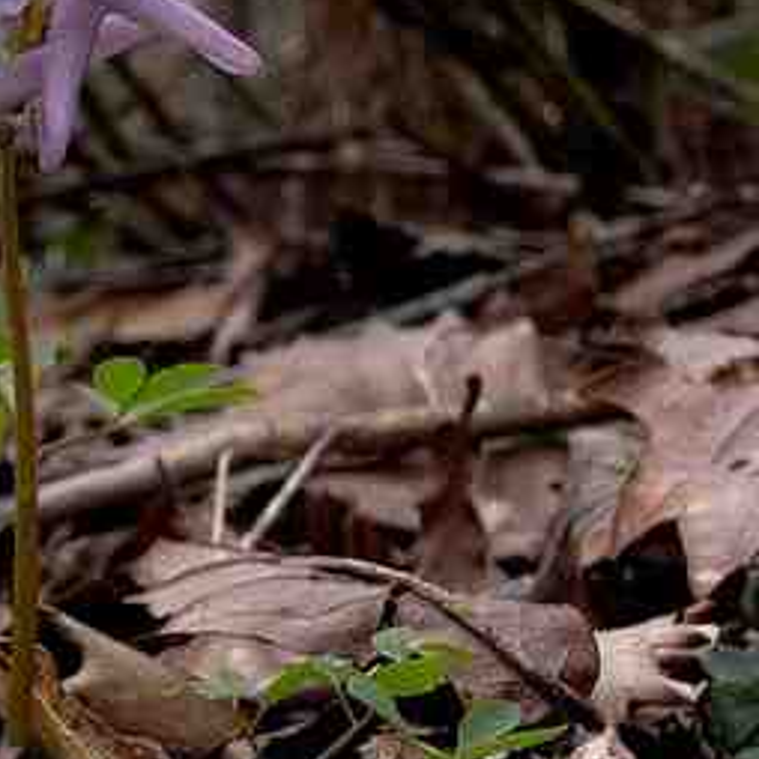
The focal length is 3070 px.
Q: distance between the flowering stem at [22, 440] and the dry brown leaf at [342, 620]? About 0.064 m
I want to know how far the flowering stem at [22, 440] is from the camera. About 0.254 m
